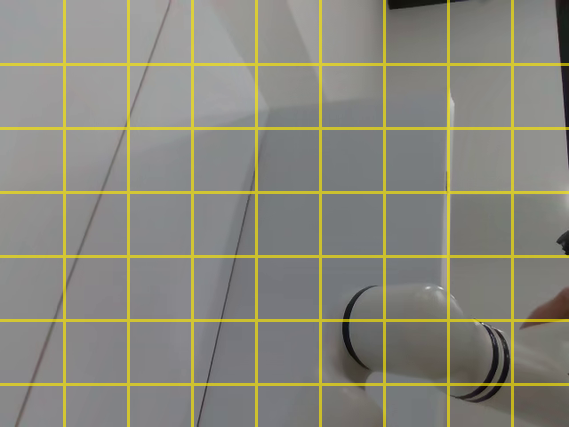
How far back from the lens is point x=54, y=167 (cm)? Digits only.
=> 65.3
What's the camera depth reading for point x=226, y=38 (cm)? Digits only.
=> 105.5
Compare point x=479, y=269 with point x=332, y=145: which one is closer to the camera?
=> point x=332, y=145
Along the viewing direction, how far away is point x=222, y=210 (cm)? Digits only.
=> 100.9
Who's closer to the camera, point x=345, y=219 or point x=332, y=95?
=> point x=345, y=219
